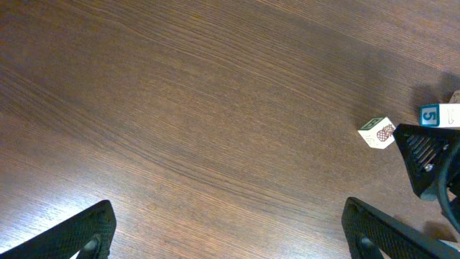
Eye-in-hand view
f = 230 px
<question>From the wrist camera view, how far is the pineapple block located at (376, 132) from the fingertips?</question>
<answer>27.7cm.</answer>
